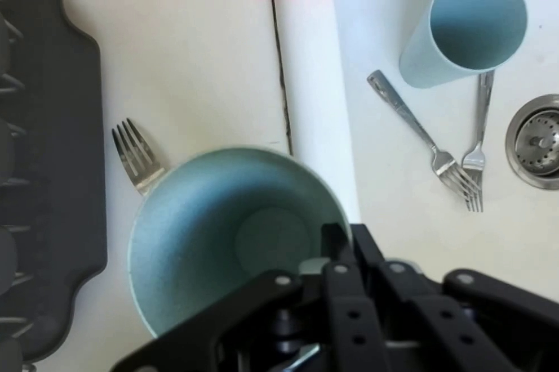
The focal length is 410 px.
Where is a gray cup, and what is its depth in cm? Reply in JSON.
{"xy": [469, 32], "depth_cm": 43.5}
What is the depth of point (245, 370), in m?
0.105
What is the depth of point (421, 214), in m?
0.488
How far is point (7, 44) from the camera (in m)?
0.235
